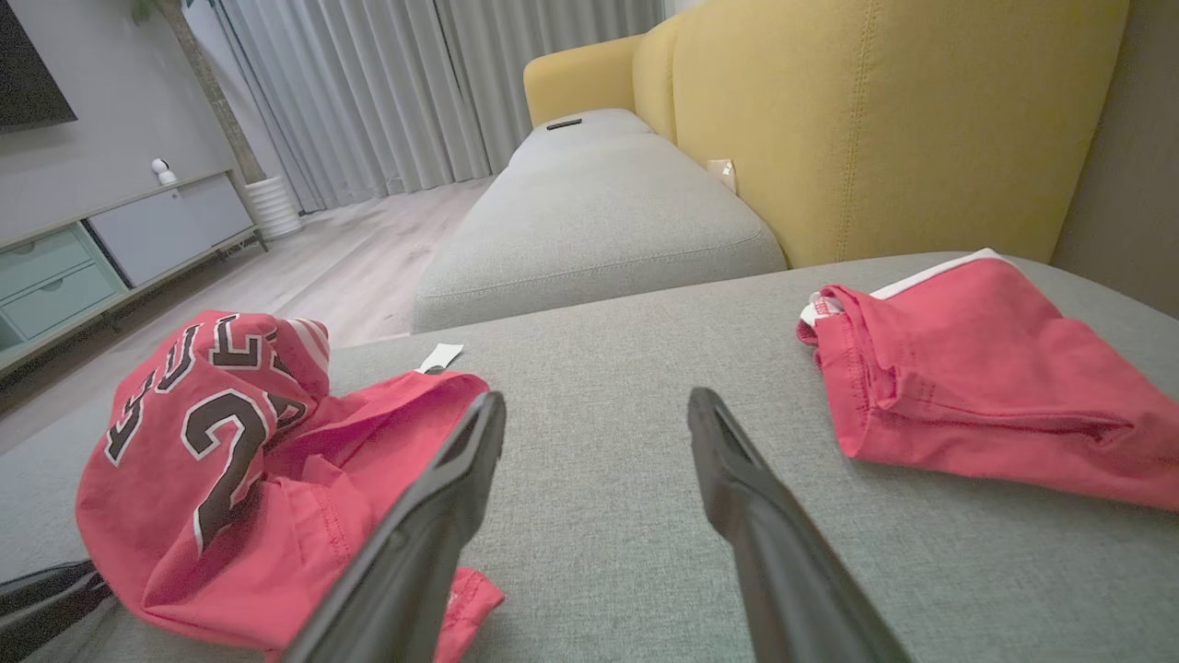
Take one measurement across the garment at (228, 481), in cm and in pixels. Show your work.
Real size ≈ 16.8 cm
Edges: (130, 609), (328, 354)
Size in pixels = √((328 - 130)² + (609 - 354)²) = 323 px
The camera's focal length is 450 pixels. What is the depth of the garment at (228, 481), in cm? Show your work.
Depth = focal length × real size / size in pixels = 450 × 16.8 / 323 = 23.4 cm
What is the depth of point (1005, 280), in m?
0.25
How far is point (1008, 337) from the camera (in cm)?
21.7
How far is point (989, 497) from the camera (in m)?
0.19
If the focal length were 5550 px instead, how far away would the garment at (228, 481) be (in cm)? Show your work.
Depth = focal length × real size / size in pixels = 5550 × 16.8 / 323 = 288.7 cm
